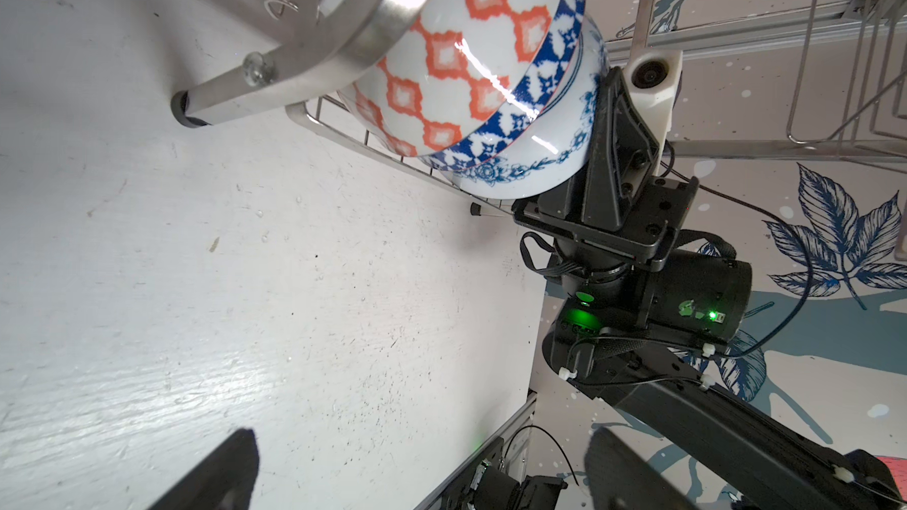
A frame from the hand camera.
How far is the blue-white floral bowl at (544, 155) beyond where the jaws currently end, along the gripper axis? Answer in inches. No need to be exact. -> 5
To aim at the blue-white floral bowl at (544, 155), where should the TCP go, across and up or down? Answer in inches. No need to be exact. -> right 3 / up 2
